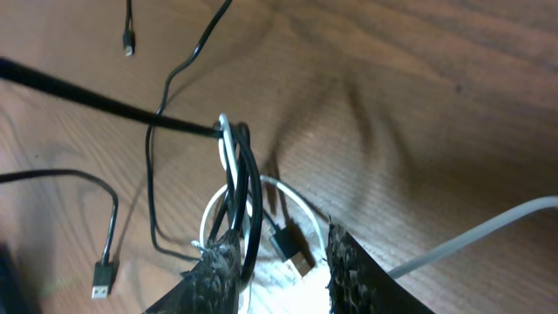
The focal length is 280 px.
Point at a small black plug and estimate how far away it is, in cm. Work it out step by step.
Location: (128, 37)
Endpoints: (129, 30), (129, 56)
Apparent size = 56 - 30 = 26 px
Real size ≈ 2.7 cm
Depth = focal length × real size / apparent size = 280 × 2.7 / 26 = 29.1 cm
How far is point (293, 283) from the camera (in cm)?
16.8
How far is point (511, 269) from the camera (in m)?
0.12
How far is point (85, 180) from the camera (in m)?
0.30
